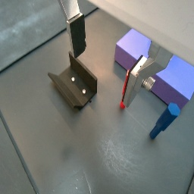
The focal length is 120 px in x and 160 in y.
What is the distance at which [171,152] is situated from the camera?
0.29 metres

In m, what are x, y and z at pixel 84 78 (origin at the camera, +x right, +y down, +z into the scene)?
(-0.031, -0.042, 0.361)

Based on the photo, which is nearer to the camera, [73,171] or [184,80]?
[73,171]

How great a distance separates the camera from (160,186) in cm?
25.4

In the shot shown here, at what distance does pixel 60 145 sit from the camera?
0.957 feet

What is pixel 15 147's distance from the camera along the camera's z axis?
288 millimetres

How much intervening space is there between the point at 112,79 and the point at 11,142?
1.000 feet

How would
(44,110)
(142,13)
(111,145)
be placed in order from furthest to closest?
(44,110), (111,145), (142,13)

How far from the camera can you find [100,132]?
306mm

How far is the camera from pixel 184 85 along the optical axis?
1.000 feet

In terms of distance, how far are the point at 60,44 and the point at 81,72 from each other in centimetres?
16.8

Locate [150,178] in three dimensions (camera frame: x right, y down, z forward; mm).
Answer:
(124, 137, 261)

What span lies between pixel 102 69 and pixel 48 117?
0.21 m

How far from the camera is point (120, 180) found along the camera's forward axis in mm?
259

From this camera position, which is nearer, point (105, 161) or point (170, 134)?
point (105, 161)

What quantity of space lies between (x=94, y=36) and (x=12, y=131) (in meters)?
0.37

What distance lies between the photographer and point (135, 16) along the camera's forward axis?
6.8 centimetres
